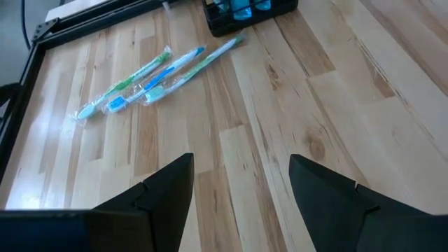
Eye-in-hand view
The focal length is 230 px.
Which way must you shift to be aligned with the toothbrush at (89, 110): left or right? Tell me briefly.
From what I can see, left.
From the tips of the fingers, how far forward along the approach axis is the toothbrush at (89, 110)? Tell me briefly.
Looks like 258 mm.
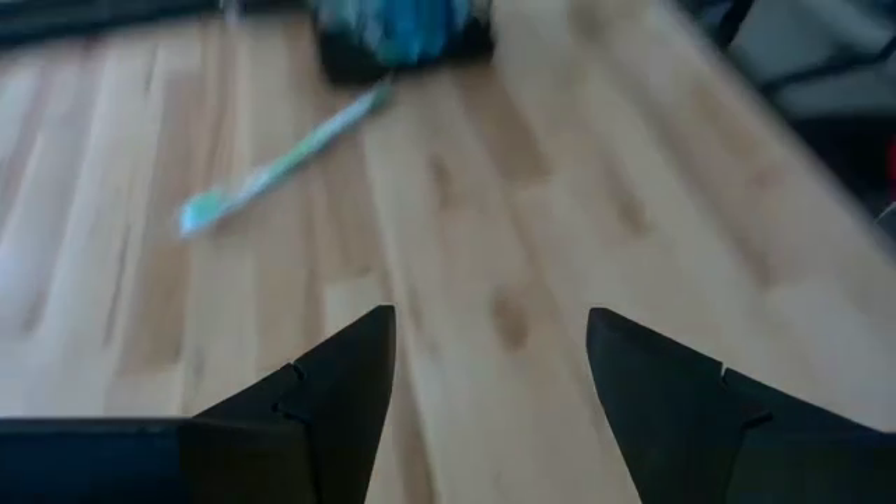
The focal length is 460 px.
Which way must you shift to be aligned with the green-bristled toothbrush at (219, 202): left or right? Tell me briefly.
From what I can see, left.
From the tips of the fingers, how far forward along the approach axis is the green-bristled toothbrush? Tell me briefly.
Looks like 226 mm.
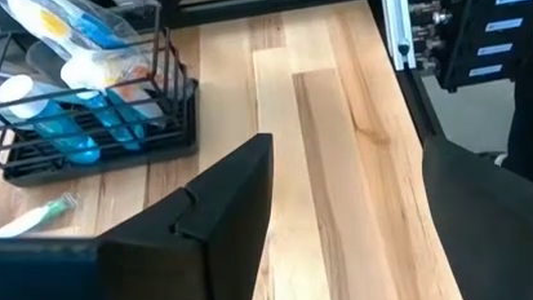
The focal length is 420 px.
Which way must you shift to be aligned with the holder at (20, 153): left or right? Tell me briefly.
From what I can see, left.
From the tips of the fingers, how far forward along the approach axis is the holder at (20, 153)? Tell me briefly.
Looks like 191 mm.
